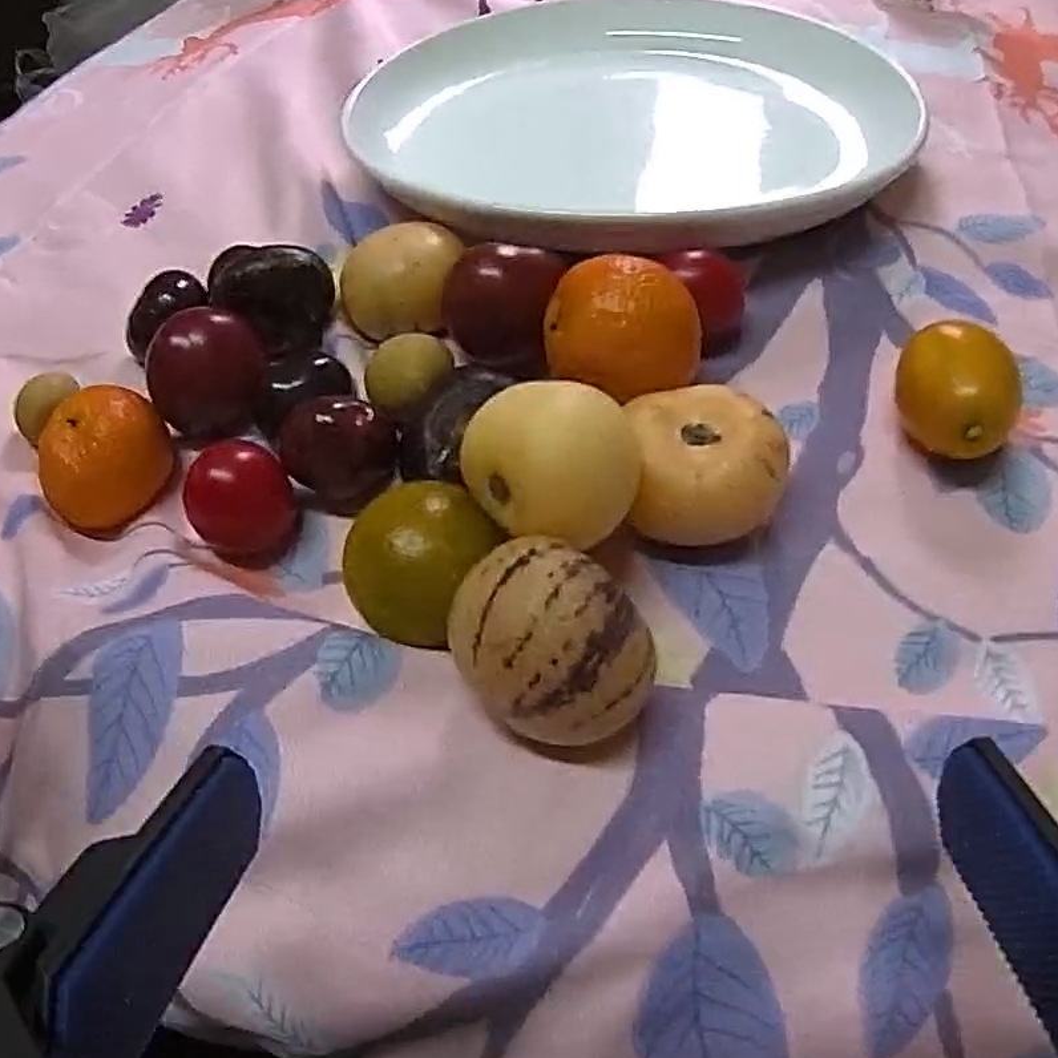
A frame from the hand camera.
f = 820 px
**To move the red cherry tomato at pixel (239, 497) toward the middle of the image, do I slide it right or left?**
Right.

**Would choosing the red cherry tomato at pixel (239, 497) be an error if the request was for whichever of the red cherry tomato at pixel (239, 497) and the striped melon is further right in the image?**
Yes.

